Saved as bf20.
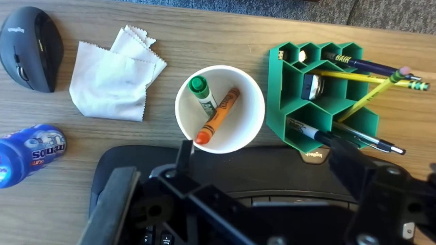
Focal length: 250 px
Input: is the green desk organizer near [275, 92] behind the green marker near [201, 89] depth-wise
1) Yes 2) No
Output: 1
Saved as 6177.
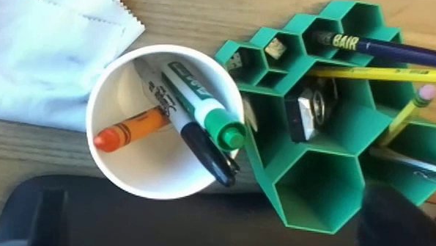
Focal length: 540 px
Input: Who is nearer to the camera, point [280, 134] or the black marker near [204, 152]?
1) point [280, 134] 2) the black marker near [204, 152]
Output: 2
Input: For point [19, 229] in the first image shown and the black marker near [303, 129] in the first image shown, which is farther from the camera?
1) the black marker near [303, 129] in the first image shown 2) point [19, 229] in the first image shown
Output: 2
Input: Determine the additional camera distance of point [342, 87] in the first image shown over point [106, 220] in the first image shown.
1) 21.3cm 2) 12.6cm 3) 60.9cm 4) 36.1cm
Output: 1
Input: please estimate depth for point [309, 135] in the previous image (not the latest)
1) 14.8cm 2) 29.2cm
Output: 2
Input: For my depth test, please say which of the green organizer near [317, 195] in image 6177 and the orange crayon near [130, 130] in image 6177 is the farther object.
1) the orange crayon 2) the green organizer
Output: 2
